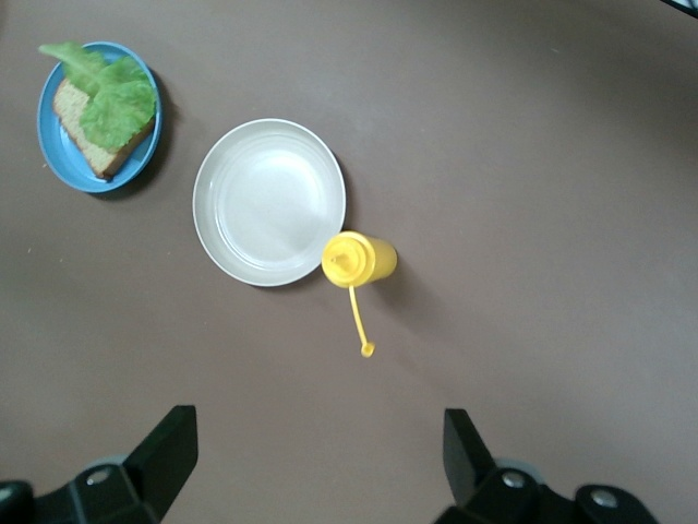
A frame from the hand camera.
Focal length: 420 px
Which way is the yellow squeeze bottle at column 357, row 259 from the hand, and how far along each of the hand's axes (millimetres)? That's 17 mm to the right, 42 mm up and 186 mm forward.
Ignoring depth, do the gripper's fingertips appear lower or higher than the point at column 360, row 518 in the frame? In the frame, the gripper's fingertips appear higher than the point at column 360, row 518.
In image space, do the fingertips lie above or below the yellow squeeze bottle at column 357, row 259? In the picture, the fingertips are below the yellow squeeze bottle at column 357, row 259.
